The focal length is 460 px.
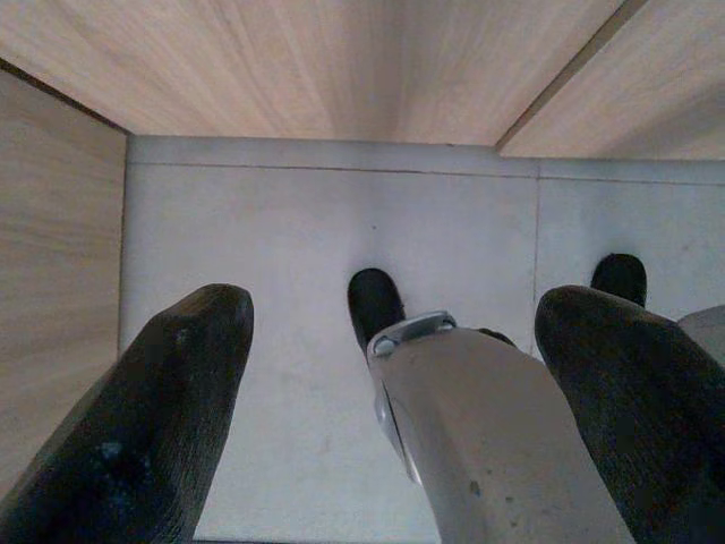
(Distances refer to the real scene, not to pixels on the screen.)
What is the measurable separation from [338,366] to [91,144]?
413 mm

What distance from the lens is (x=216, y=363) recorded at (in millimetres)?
77

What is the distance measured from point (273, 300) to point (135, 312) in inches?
7.65

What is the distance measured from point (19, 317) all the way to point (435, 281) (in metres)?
0.477

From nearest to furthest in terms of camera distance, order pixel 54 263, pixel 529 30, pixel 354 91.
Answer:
pixel 529 30
pixel 354 91
pixel 54 263

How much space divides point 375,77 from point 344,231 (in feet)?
0.869

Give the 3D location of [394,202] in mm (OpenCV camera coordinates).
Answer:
(39, -99, 634)

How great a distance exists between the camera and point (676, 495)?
0.206ft

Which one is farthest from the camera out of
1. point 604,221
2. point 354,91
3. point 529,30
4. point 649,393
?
point 604,221

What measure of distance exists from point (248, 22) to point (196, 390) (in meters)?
0.317

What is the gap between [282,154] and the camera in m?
0.632

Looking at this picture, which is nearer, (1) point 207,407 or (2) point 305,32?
(1) point 207,407

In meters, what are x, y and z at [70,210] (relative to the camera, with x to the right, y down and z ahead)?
(-0.331, -0.072, 0.511)

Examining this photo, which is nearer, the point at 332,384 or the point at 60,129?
the point at 60,129

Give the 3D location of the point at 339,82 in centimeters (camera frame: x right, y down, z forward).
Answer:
(-2.4, -17.2, 40.9)

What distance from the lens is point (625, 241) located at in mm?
630

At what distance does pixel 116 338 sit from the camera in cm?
62.3

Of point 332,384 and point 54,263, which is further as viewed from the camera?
point 332,384

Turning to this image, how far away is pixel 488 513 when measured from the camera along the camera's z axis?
123mm

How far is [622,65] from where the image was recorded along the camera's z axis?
0.336 metres

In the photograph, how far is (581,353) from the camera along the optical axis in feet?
0.279

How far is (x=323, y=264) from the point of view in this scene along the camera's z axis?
0.639 m

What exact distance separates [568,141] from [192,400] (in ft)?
1.826
